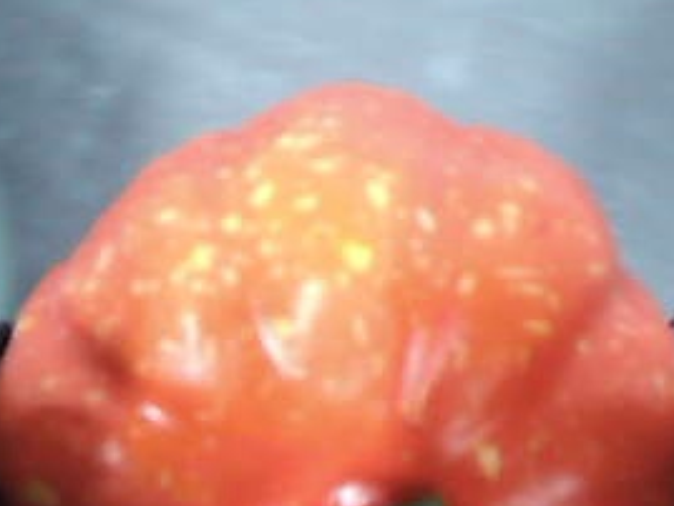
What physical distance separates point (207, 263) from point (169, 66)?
37.5cm

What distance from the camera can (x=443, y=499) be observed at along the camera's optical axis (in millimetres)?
100

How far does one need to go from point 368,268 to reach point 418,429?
0.01m

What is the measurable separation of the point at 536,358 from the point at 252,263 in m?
0.03

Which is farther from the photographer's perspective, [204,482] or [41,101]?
[41,101]

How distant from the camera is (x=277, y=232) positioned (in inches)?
3.98

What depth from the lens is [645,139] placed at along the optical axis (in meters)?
0.46

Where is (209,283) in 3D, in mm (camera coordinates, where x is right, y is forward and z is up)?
(-11, 100, -3)

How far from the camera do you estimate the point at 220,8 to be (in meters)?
0.47

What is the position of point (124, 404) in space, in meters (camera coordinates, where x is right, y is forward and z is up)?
(-0.018, 0.101, -0.013)

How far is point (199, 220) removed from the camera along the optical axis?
10.5 centimetres

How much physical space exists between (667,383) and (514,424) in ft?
0.06

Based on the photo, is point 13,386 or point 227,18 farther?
point 227,18

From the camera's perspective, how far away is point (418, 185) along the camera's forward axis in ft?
0.35

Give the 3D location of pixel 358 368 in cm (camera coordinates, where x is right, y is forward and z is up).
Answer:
(0.2, 9.6, -1.0)

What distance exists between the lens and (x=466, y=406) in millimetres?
100

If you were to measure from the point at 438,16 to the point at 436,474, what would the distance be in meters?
0.39

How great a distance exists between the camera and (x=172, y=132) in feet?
1.51

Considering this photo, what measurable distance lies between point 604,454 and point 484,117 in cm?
36.4

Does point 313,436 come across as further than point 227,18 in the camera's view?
No

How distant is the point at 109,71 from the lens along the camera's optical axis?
1.518 ft
